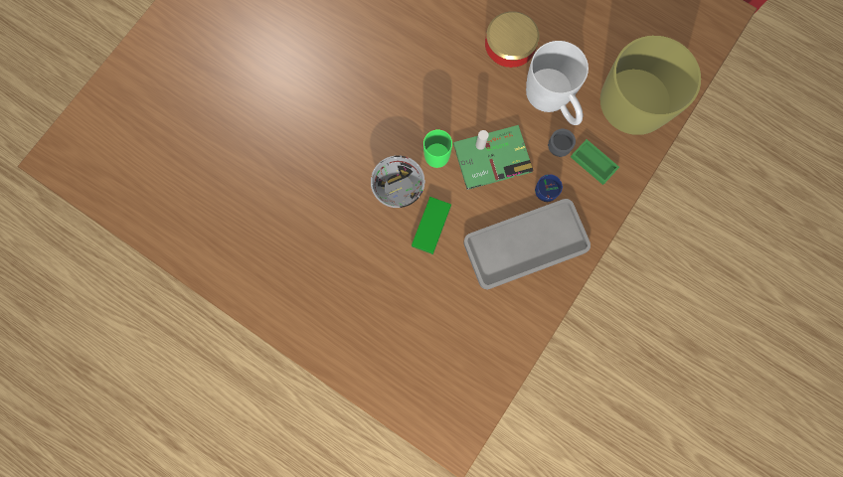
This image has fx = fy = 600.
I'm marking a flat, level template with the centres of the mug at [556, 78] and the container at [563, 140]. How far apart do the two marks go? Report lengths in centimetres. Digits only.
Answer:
9.4
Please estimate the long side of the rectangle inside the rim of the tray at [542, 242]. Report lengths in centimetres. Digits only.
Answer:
17.1
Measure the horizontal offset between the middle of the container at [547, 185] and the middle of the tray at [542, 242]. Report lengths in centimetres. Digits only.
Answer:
9.4
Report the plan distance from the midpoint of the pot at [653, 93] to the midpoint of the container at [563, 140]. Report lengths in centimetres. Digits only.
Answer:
14.7
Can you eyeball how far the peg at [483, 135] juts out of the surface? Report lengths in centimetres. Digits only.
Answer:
4.5
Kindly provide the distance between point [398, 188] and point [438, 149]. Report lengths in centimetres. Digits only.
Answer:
9.1
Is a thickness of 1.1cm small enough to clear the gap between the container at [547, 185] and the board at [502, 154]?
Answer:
yes
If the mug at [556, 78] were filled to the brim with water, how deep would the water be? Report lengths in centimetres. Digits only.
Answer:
7.7
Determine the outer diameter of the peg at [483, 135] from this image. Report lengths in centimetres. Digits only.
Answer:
1.5
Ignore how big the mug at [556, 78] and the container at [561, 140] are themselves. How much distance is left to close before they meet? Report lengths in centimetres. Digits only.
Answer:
1.0
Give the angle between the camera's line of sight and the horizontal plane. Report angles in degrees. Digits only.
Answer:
79
